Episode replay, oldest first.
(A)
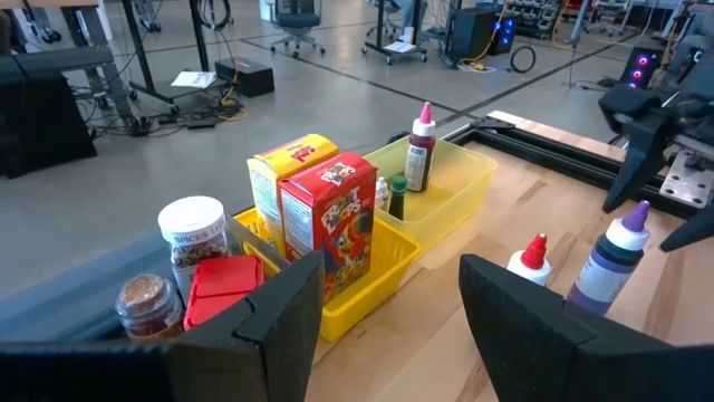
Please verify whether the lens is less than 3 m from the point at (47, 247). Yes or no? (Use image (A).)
yes
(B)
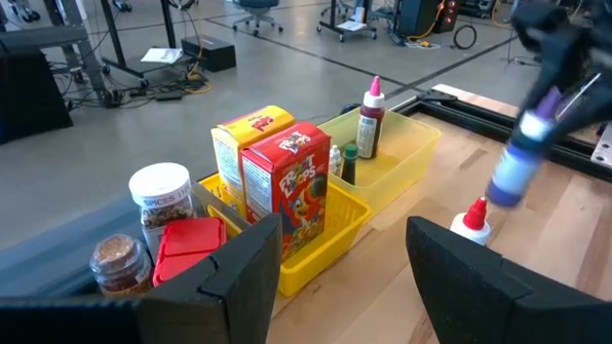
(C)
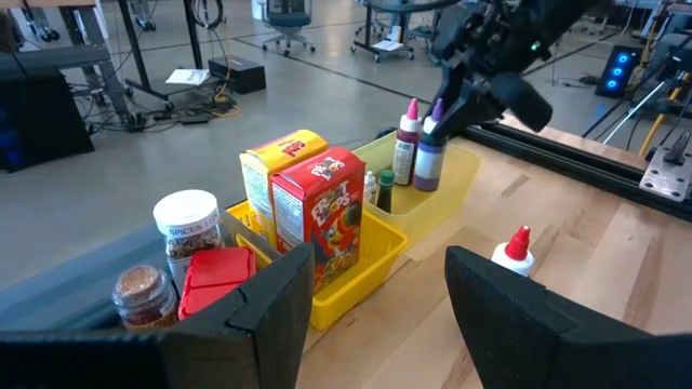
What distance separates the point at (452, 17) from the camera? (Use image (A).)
About 4.1 m.
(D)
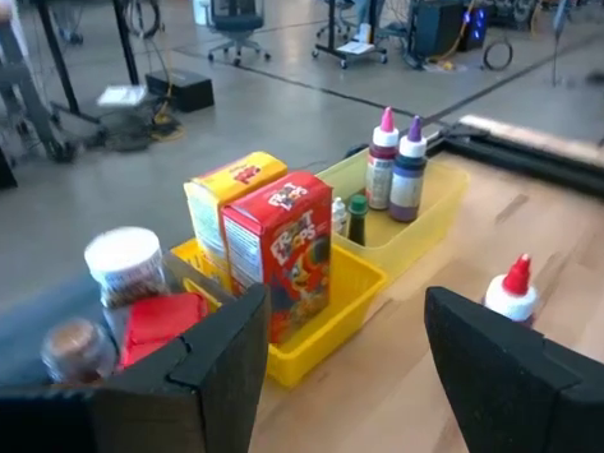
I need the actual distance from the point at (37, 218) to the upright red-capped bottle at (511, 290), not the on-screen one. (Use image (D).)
approx 2.3 m
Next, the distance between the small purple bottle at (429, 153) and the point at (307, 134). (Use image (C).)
Approximately 0.2 m.
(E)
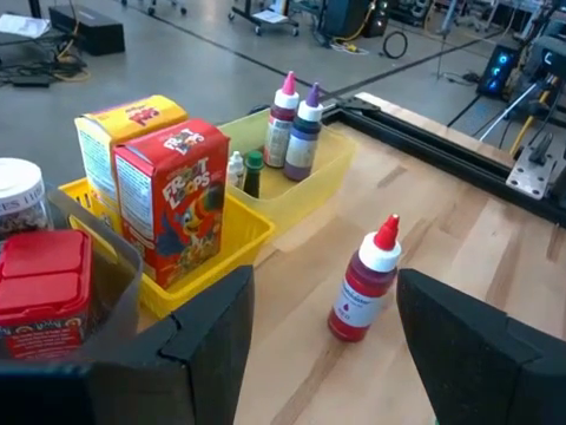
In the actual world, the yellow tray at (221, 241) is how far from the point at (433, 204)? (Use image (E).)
Looks like 0.3 m.
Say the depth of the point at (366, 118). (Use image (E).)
Maybe 0.6 m.
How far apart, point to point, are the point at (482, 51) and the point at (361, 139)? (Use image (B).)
Looks like 4.3 m.
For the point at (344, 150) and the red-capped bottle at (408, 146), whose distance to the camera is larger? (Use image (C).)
The red-capped bottle at (408, 146) is the more distant one.
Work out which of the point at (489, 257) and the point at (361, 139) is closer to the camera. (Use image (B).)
Pretty sure it's the point at (489, 257).
